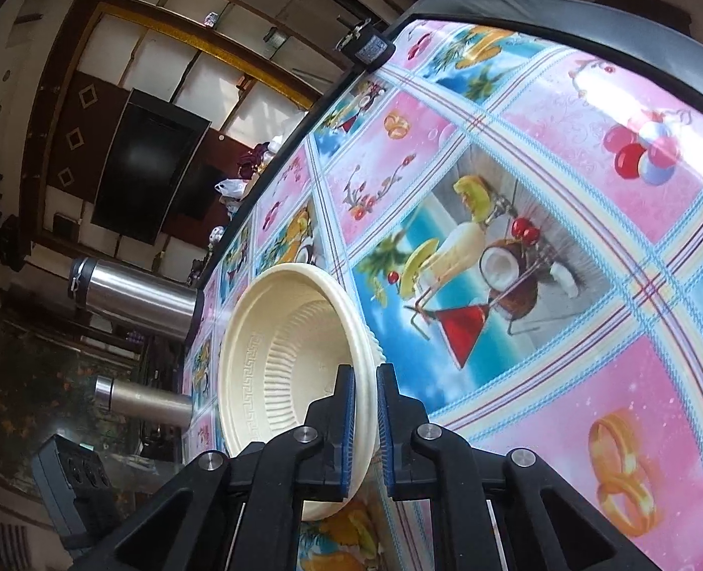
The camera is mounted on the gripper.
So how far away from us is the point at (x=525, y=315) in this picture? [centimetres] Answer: 11.8 cm
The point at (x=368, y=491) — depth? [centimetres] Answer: 14.7 cm
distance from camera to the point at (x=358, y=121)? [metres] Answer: 0.311 m
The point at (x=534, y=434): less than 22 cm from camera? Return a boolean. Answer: true
